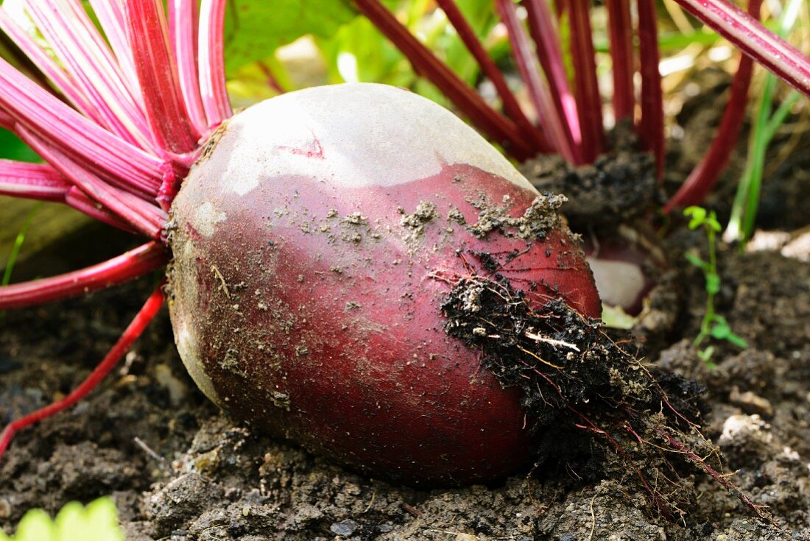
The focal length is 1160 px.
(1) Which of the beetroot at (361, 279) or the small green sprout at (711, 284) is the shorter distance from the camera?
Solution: the beetroot
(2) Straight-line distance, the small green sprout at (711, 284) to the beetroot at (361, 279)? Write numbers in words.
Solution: fourteen centimetres
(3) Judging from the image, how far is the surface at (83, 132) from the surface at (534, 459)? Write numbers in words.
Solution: fourteen centimetres
